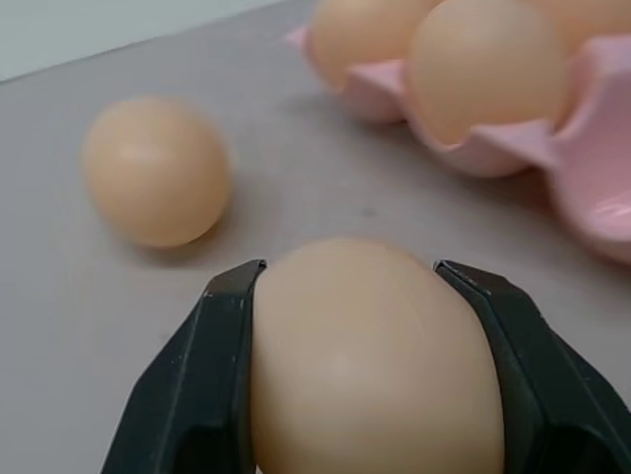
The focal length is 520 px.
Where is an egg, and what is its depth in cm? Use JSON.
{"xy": [156, 157], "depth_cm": 12.4}
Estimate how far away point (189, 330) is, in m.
0.07
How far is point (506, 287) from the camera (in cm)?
8.4
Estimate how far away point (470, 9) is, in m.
0.12
